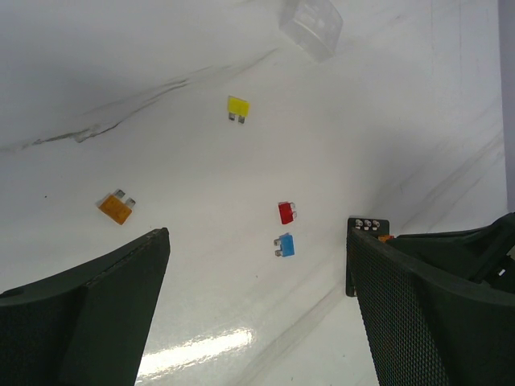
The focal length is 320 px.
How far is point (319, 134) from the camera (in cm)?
32.9
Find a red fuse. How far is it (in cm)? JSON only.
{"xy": [286, 208], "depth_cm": 29.8}
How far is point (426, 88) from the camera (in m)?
0.454
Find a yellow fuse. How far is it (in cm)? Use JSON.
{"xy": [238, 108], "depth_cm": 27.5}
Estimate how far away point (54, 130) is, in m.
0.199
